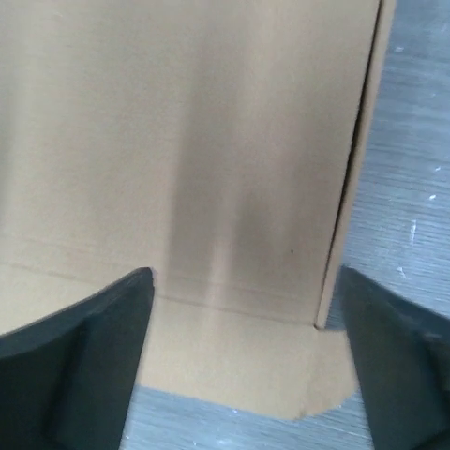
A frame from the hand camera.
**Question:** Camera view: the cardboard seen at x=171, y=136 left or right of the gripper?
**Answer:** Left

**Question:** After going 10 centimeters forward, am I still short of the cardboard seen at x=171, y=136? Write 1 for yes and 0 for no.
**Answer:** 0

